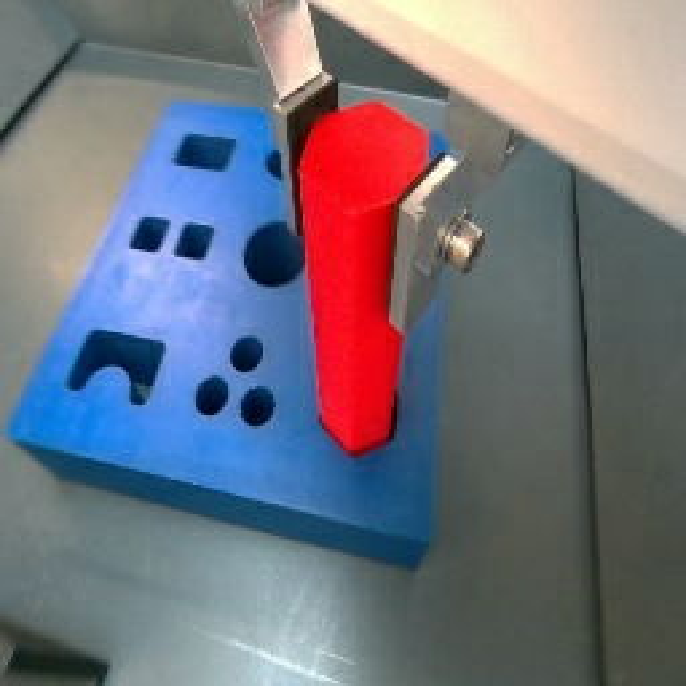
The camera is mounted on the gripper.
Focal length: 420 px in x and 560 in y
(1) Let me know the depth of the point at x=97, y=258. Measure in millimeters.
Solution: Approx. 273mm
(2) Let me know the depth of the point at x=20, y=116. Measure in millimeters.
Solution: Approx. 429mm
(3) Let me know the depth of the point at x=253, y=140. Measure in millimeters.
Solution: Approx. 318mm
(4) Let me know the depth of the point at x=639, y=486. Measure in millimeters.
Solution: Approx. 229mm
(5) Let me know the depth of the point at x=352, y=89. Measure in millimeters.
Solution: Approx. 435mm
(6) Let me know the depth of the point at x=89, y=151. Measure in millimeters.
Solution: Approx. 402mm
